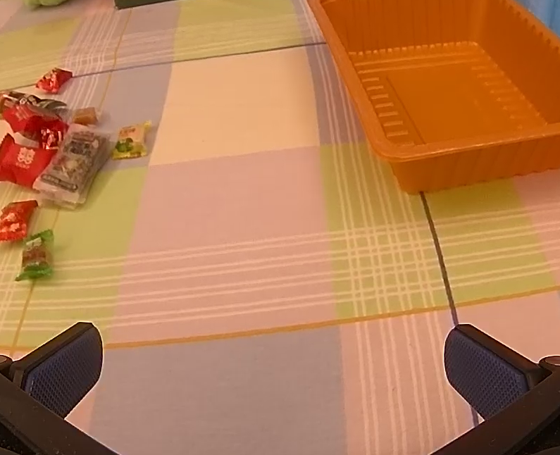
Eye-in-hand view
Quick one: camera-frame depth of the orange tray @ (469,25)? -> 53.2 cm
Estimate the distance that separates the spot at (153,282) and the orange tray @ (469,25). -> 43.2 cm
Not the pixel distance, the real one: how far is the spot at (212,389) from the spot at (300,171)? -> 19.4 cm
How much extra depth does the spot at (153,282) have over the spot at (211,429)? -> 7.5 cm
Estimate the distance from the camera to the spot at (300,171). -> 42.2 cm
